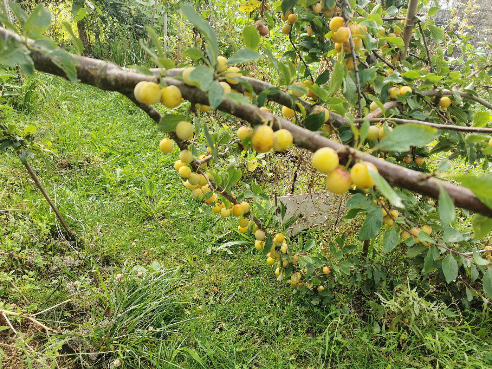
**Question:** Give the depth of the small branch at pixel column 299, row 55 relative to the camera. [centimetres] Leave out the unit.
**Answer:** 74.6

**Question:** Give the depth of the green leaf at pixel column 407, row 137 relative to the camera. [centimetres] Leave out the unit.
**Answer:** 38.9

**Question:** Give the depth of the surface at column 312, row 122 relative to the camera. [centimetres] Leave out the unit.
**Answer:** 49.3

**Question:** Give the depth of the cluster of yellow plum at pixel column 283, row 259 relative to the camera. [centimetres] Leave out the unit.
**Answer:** 81.3

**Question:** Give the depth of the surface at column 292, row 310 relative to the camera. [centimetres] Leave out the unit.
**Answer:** 95.2

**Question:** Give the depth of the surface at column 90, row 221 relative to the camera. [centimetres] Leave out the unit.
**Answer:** 116.0

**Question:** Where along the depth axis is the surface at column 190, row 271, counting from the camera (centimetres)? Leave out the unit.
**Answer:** 105.3

